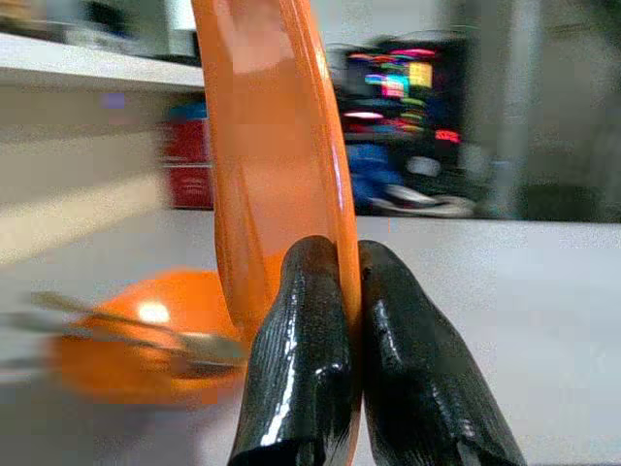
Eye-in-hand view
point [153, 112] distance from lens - 92.5 cm.
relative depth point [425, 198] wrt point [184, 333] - 50.0 cm.
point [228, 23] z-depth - 16.6 cm.
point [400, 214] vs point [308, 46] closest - Point [308, 46].
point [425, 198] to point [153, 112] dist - 66.1 cm.
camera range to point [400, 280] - 7.2 cm.
